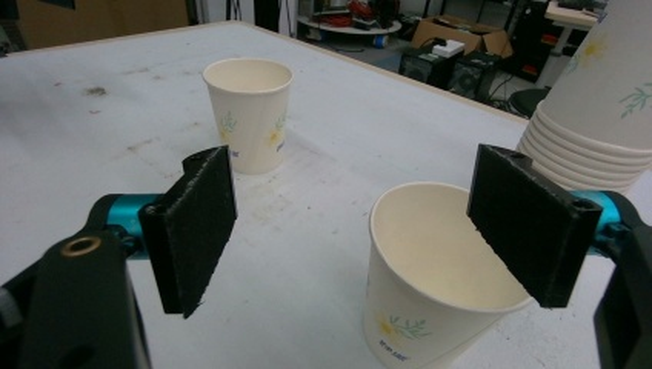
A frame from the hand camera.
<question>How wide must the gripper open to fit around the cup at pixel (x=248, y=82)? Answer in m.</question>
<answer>Roughly 0.05 m</answer>
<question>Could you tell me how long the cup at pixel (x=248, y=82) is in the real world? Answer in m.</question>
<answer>Roughly 0.10 m</answer>
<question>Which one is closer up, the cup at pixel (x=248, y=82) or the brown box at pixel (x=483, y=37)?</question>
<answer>The cup</answer>
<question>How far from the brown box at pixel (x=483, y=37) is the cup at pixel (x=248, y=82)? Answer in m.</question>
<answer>Roughly 2.51 m</answer>
